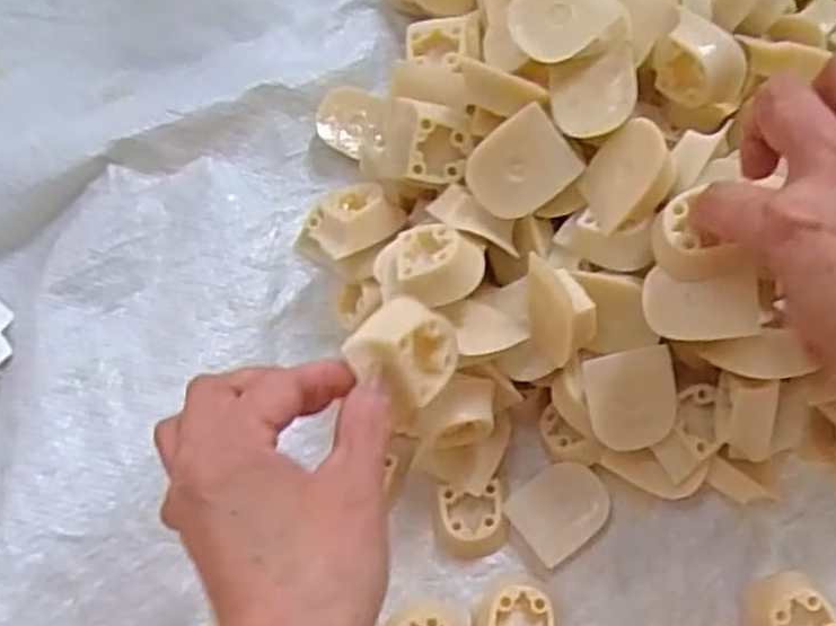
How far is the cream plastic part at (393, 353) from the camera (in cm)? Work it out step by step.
Edges: (365, 321), (447, 383)
Actual size: about 3.9 cm
Apparent size = sqrt((447 - 365)^2 + (383 - 321)^2) = 103 px
Focal length: about 830 px
Depth = focal length * actual size / apparent size = 830 * 3.9 / 103 = 31.4 cm
